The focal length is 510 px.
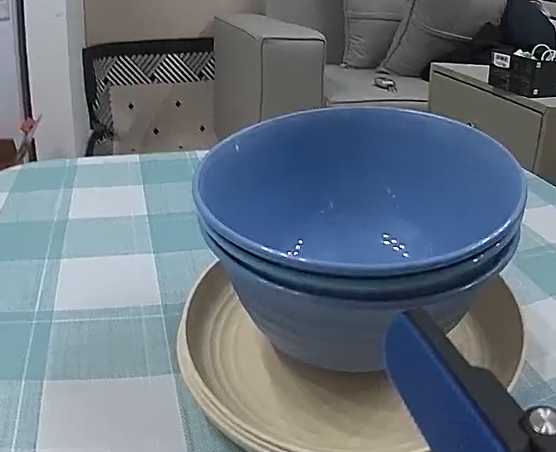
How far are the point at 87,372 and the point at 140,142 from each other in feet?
5.94

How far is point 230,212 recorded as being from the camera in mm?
269

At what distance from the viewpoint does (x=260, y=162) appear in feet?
0.98

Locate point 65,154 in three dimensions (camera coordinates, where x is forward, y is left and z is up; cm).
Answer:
(146.5, 66.1, 21.9)

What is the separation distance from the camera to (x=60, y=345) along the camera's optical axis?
29.5 cm

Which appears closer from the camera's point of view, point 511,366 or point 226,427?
point 226,427

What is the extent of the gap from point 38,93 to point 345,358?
4.657 ft

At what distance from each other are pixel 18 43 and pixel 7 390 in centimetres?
132.8

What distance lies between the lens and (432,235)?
0.969ft

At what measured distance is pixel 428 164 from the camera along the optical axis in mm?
302

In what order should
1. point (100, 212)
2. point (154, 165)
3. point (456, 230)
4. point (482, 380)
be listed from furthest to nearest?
point (154, 165)
point (100, 212)
point (456, 230)
point (482, 380)

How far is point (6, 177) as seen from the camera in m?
0.53

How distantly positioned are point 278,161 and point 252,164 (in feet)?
0.06

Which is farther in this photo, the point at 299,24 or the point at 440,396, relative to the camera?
the point at 299,24

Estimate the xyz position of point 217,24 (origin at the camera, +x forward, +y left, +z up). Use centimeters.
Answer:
(179.3, 21.3, 76.0)

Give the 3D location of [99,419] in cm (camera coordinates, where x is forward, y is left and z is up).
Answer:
(24.6, 9.1, -10.7)

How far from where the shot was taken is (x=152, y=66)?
6.215ft

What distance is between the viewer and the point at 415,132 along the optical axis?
305 mm

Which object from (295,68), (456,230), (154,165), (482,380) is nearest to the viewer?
(482,380)

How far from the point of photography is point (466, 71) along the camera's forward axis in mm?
1101

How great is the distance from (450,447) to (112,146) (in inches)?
78.21

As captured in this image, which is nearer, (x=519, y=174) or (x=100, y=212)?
(x=519, y=174)

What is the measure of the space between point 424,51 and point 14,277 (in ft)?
5.23
